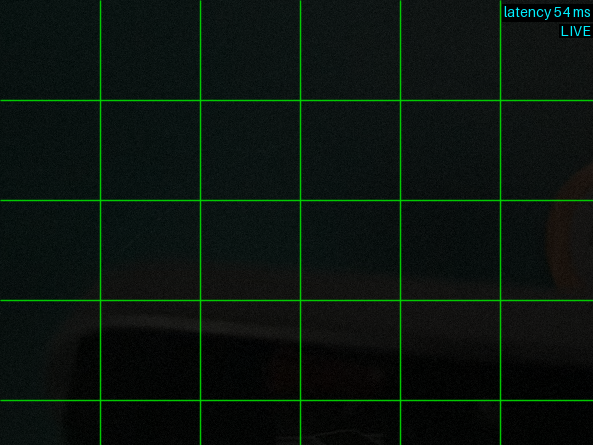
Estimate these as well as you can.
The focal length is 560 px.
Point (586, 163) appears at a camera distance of 30.6 cm.
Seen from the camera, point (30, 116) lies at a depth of 42.6 cm.
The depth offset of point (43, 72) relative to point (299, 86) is 6.4 cm.
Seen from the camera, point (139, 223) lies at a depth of 37.8 cm.
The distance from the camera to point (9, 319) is 38.6 cm.
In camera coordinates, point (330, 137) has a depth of 35.6 cm.
